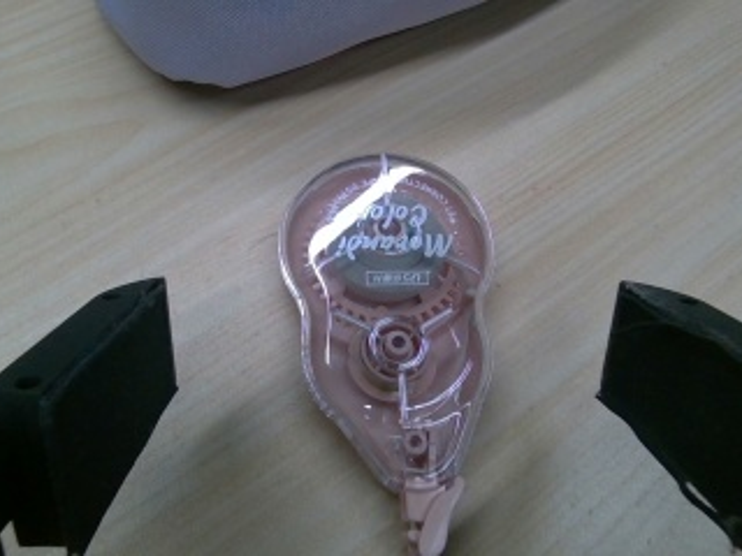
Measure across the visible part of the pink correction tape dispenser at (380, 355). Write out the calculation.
Actual size ≈ 4.3 cm
Opposite edges: (302, 355), (488, 355)
Size in pixels = 488 - 302 = 186 px
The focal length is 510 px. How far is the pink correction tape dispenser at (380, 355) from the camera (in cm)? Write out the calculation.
Depth = focal length * actual size / size in pixels = 510 * 4.3 / 186 = 11.8 cm
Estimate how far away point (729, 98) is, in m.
0.17
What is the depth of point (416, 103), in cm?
16.2
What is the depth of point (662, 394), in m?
0.08
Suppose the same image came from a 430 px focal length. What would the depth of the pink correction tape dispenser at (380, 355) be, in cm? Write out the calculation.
Depth = focal length * actual size / size in pixels = 430 * 4.3 / 186 = 9.9 cm
